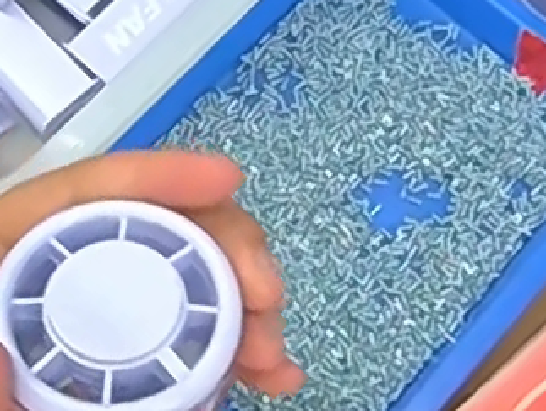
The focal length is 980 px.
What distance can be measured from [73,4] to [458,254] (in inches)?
7.64

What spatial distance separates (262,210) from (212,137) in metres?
0.041

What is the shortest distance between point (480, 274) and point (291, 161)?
0.301 feet

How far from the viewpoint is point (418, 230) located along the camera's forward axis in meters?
0.414

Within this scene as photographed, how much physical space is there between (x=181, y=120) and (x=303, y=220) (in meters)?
0.070

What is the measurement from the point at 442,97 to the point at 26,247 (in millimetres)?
239

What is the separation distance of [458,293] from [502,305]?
0.076 feet

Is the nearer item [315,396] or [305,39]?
[315,396]

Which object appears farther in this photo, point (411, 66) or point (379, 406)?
point (411, 66)

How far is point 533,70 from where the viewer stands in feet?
1.390

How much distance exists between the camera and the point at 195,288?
0.795ft

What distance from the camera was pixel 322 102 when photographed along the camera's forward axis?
42.8cm

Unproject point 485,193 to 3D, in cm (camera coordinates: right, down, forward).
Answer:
(9.0, -0.5, 41.5)

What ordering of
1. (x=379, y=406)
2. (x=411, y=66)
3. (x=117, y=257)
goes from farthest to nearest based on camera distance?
(x=411, y=66), (x=379, y=406), (x=117, y=257)

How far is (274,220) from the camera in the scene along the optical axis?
0.409m

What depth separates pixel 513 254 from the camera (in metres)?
0.408

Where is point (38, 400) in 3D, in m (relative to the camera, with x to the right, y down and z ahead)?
(-0.050, 0.041, 0.214)

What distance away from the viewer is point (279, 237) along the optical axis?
1.336ft

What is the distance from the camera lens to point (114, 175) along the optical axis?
24.4 centimetres

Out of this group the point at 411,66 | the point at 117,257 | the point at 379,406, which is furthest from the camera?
the point at 411,66

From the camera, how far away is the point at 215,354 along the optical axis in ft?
0.736

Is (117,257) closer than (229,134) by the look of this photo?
Yes

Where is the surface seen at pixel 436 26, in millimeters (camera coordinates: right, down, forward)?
(74, -81, 436)
